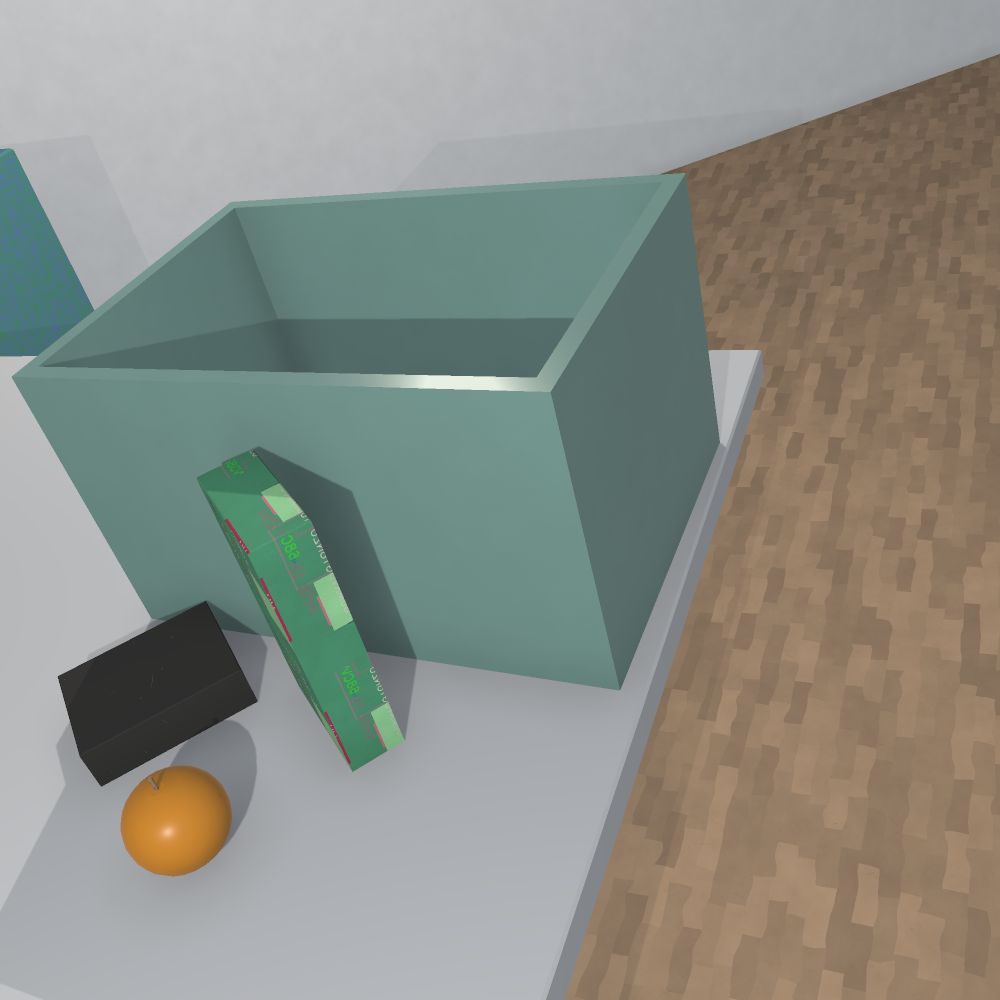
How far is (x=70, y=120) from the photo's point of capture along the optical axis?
105.14 inches

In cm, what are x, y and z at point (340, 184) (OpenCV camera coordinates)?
(-43.9, -86.8, 295.9)

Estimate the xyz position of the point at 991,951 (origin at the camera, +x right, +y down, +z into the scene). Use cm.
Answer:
(56.2, 51.7, 123.1)

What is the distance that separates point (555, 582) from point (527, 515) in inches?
1.97

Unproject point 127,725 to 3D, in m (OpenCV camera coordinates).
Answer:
(-0.239, 0.145, 0.690)

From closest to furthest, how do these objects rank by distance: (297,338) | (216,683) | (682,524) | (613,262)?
1. (613,262)
2. (216,683)
3. (682,524)
4. (297,338)

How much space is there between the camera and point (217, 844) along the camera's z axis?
24.08 inches

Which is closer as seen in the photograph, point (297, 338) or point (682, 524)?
point (682, 524)

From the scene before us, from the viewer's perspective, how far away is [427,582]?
668 millimetres

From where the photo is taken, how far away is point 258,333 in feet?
2.95

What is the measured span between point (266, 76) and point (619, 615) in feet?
8.18

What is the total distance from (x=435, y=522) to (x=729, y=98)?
2.91 m

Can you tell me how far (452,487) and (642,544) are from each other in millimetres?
145

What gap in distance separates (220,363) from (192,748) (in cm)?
31.2

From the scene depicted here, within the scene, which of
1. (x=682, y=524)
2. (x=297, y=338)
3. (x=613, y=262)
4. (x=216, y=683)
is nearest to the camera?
(x=613, y=262)

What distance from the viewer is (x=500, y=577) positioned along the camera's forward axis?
2.093ft

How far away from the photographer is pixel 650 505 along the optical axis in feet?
2.27

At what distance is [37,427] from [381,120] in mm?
2018

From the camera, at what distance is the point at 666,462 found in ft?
2.35

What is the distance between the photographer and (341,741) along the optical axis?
64.3cm

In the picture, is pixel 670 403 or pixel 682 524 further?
pixel 682 524

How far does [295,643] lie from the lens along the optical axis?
23.39 inches

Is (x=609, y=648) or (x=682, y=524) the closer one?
(x=609, y=648)
